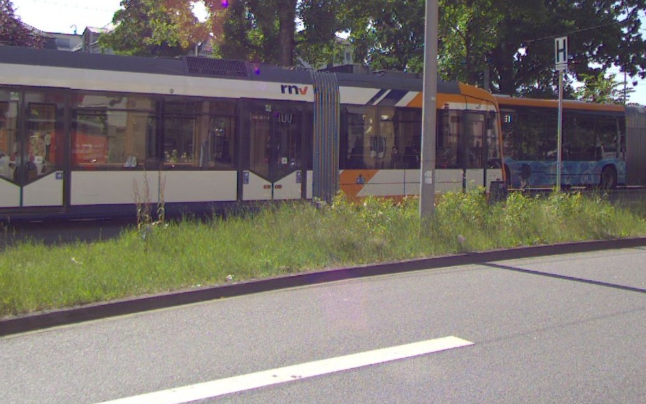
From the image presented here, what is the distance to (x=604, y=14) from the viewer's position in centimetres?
4731

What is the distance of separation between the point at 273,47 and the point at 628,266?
2050 centimetres

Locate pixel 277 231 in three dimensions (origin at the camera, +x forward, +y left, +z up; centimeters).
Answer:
(880, 63, -38)

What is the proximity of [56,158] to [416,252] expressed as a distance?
6831mm

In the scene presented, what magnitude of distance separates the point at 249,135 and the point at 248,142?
0.16 m

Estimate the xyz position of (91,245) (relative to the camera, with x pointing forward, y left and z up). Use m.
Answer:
(8.06, 2.94, -0.53)

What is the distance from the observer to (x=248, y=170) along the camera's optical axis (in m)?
13.6

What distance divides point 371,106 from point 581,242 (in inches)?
242

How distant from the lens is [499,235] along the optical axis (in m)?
9.88

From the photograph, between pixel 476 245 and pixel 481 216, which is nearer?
pixel 476 245

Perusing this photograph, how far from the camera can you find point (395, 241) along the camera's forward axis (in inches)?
356

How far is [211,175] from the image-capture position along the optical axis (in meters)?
13.1

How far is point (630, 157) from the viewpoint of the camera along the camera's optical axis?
26533mm

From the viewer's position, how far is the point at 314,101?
1435 cm

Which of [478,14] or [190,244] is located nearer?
[190,244]

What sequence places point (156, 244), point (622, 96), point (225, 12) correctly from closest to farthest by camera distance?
point (156, 244), point (225, 12), point (622, 96)

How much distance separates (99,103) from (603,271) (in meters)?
8.98

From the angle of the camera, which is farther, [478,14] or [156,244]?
[478,14]

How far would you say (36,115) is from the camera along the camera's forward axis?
1336cm

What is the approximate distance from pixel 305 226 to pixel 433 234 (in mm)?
1966

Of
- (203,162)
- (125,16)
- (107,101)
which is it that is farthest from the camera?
(125,16)

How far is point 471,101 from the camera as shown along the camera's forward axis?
16817mm

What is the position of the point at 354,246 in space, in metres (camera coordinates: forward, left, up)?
(8.72, -0.41, -0.57)
